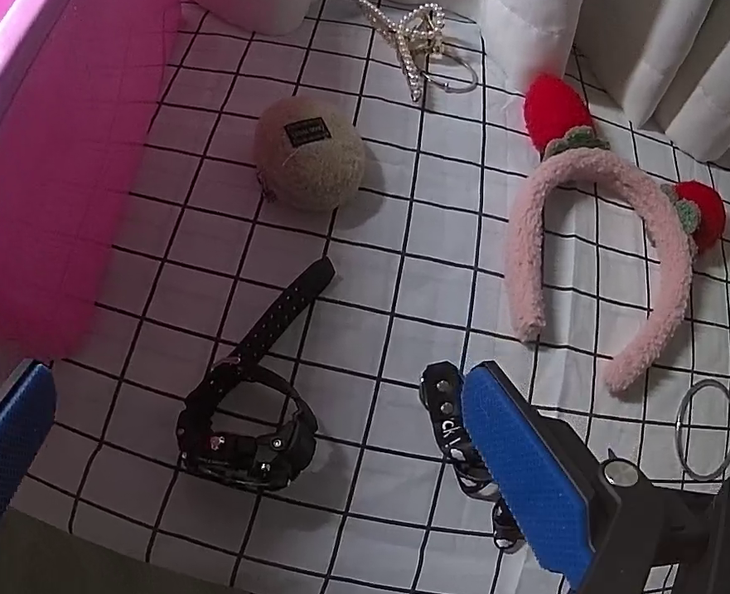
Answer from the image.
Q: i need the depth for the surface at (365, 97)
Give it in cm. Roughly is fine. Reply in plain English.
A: The camera is 35 centimeters from the surface at (365, 97).
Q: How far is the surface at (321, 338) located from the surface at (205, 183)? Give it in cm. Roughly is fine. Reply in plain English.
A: Looks like 13 centimeters.
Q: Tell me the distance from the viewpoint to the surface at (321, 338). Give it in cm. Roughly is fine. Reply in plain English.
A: It's roughly 29 centimeters from the lens.
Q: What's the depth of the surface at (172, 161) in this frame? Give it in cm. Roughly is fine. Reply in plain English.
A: It's about 32 centimeters away.
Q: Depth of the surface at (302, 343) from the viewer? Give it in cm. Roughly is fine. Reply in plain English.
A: Somewhere near 29 centimeters.
